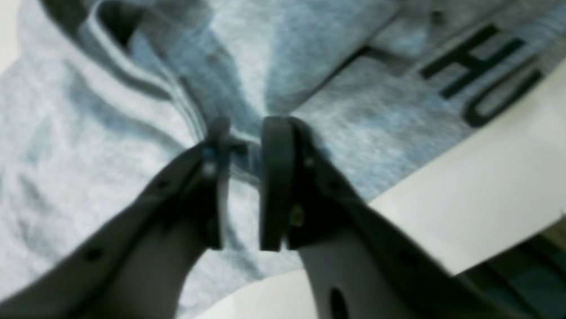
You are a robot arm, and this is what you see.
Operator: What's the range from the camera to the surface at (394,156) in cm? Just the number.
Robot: 15.8
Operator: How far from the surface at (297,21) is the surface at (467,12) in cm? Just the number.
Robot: 7.4
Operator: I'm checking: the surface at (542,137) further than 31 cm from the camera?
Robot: no
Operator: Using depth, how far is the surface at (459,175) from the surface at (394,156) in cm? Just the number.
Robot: 3.8
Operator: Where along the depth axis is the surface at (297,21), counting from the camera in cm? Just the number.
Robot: 12.0
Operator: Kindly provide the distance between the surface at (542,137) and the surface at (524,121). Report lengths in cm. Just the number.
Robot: 1.3
